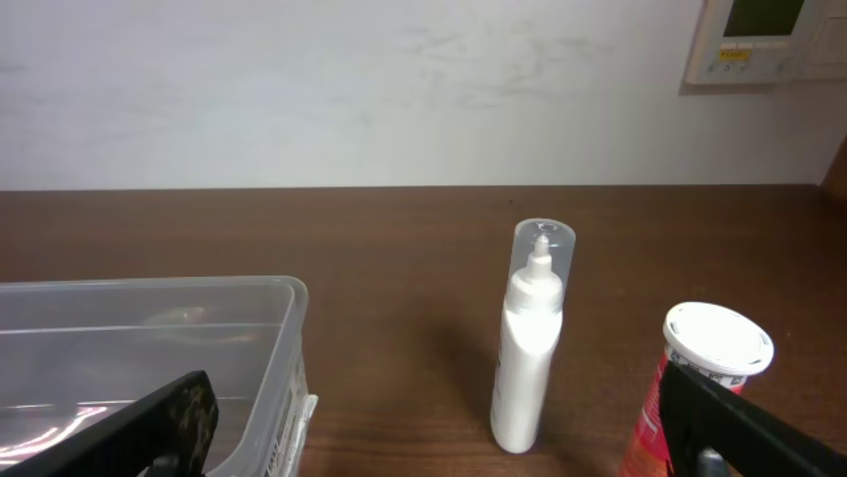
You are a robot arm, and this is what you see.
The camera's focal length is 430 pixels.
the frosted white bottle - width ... 2.7 centimeters
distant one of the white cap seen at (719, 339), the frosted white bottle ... the frosted white bottle
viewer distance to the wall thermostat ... 50.5 centimeters
